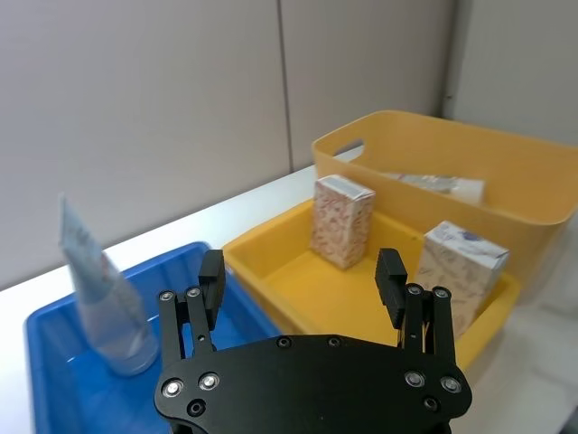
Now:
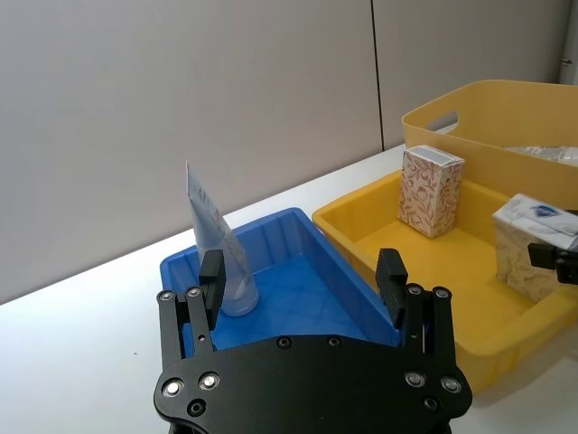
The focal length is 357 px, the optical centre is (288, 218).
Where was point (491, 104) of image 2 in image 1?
[392, 134]
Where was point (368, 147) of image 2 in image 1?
[275, 170]
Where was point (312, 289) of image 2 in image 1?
[220, 336]
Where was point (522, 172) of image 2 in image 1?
[427, 207]
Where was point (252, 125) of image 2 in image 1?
[150, 144]
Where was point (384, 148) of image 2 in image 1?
[292, 170]
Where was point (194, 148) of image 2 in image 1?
[77, 169]
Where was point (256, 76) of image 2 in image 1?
[154, 90]
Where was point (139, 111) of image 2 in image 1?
out of view
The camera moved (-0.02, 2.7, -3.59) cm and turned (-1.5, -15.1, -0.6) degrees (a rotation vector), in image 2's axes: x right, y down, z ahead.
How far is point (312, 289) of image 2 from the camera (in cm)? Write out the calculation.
Match in image 1: (220, 336)
Lens distortion: small
With the camera's turn undone = (220, 336) rotated by (1.5, 15.1, 0.6) degrees = (314, 324)
Shift in y = 324 - 289 = 35 px
Pixels from centre = 324 - 218 = 106 px
Depth = (focal length * move down - pixels from centre * move ahead) / shift = (357 * 2.7 - 106 * (-3.59)) / 35 = (963.9 - (-380.54)) / 35 = 1344.44 / 35 = 38.4 cm
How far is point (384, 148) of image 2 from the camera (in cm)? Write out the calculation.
Match in image 1: (292, 170)
Lens distortion: small
With the camera's turn undone = (292, 170) rotated by (1.5, 15.1, 0.6) degrees = (389, 159)
Shift in y = 159 - 148 = 11 px
Pixels from centre = 159 - 218 = -59 px
Depth = (focal length * move down - pixels from centre * move ahead) / shift = (357 * 2.7 - (-59) * (-3.59)) / 11 = (963.9 - 211.81) / 11 = 752.09 / 11 = 68.4 cm
